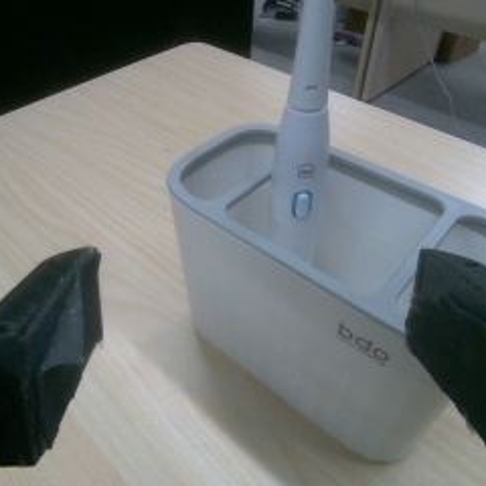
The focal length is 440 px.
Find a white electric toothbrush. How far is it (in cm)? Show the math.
Position in the image: (298, 167)
Endpoints: (280, 125), (328, 131)
Span in the image = sqrt((328 - 280)^2 + (131 - 125)^2) = 48 px
True span: about 2.0 cm
Depth = focal length * true span / span in the image = 440 * 2.0 / 48 = 18.3 cm
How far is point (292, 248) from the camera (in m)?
0.211
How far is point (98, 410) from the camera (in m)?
0.244
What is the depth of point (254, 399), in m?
0.246
